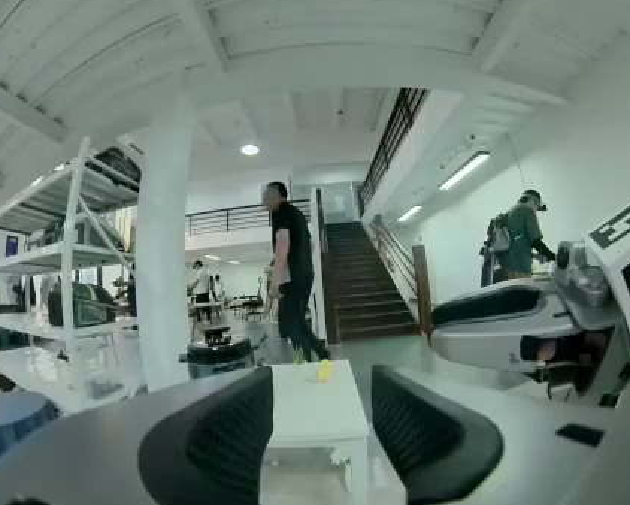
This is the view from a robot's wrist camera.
Operator: Please tell me the depth of the tabletop at [318, 416] as seen from the camera. Roughly is fine. Tell me briefly.
Robot: Estimated at 2 feet.
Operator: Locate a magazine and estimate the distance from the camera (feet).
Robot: This image doesn't seem to have a magazine in it.
Operator: Which is the more distant of the surface at [379, 229] and the surface at [330, 174]? Tell me briefly.
Robot: the surface at [330, 174]
